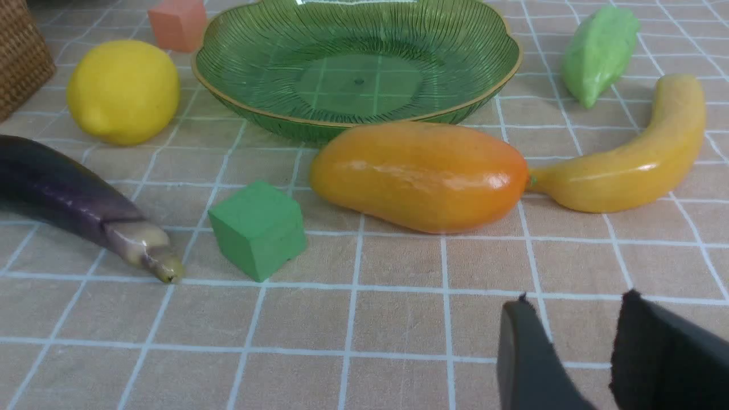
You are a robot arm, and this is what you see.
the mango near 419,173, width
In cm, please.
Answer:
6.0
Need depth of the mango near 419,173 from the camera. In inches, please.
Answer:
10.6
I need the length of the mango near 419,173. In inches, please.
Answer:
4.7
